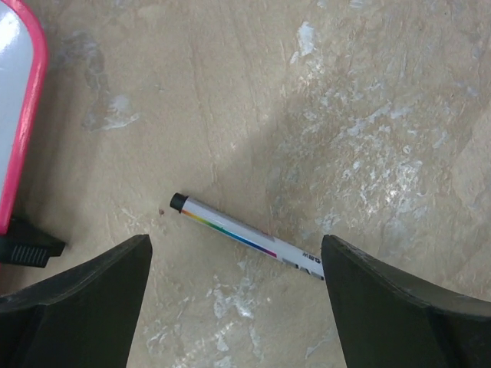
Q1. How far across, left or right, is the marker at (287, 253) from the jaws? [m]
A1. To be in line with the marker at (287, 253), the fingertips should slide 0.027 meters right.

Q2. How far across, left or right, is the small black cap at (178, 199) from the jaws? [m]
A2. To be in line with the small black cap at (178, 199), the fingertips should slide 0.031 meters left.

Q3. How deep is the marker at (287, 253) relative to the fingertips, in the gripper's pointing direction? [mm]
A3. For the fingertips to be even with the marker at (287, 253), the arm must advance 15 millimeters.

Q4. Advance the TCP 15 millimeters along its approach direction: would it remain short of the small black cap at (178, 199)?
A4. Yes.

